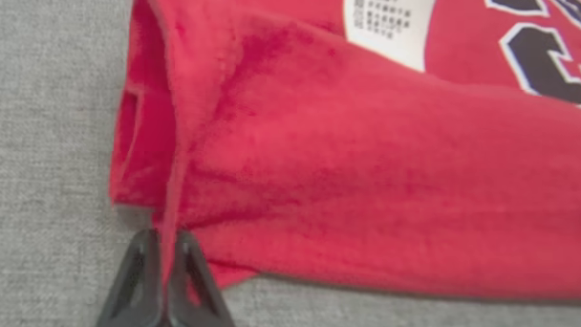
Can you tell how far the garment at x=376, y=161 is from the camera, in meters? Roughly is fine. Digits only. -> 0.12
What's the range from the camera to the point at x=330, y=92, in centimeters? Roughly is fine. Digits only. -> 12
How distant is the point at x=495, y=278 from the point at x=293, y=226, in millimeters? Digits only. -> 51
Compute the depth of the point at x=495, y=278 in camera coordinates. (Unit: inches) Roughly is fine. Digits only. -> 5
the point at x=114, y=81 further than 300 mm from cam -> nope
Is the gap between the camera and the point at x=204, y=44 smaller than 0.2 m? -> yep
